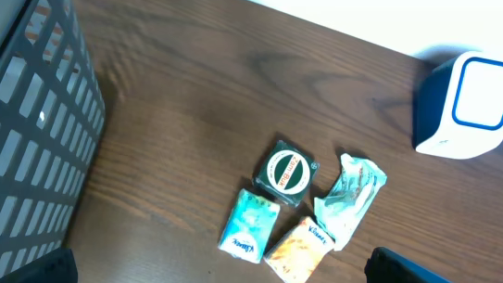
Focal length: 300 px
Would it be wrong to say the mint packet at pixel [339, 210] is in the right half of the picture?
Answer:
No.
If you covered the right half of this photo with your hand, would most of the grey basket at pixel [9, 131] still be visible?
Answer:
Yes.
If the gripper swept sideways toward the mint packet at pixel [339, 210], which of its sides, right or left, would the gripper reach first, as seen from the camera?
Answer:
Left.
